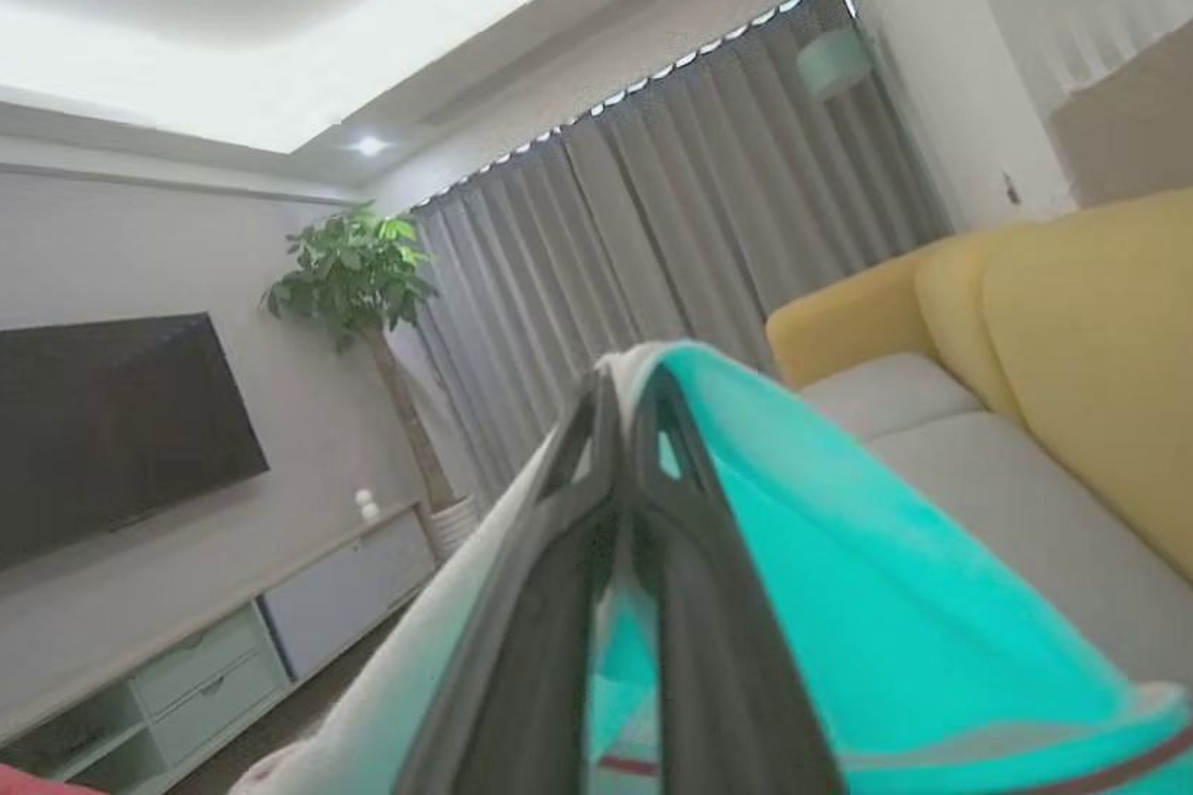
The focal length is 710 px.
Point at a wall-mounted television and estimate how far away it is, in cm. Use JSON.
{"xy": [57, 428], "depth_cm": 227.8}
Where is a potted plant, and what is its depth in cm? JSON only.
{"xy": [359, 291], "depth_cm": 351.6}
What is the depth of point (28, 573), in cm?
212.4
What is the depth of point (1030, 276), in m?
1.120
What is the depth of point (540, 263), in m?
4.168
